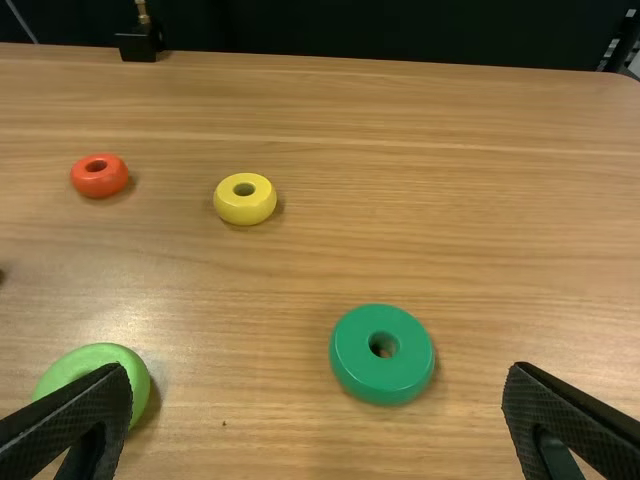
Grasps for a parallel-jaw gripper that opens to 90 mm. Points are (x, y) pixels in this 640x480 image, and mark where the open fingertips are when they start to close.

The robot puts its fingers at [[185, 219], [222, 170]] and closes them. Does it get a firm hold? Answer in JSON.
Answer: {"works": false, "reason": "misses"}

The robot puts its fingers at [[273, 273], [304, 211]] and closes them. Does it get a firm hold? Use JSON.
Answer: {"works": false, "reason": "misses"}

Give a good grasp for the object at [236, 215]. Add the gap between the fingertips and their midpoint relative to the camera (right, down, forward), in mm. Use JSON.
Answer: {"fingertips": [[202, 209], [289, 201]], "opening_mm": 69, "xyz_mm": [-53, -29, 310]}

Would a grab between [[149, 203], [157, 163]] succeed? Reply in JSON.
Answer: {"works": false, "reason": "misses"}

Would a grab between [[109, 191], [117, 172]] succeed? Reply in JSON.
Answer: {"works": false, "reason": "too_narrow"}

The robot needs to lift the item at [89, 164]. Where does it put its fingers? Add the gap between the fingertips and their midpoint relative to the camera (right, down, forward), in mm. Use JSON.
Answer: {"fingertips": [[61, 195], [142, 171]], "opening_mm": 65, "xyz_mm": [-177, -50, 324]}

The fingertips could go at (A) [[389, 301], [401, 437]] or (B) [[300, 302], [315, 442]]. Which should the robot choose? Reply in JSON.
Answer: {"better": "A", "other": "misses"}

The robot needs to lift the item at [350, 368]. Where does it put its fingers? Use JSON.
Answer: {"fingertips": [[313, 335], [447, 386]]}

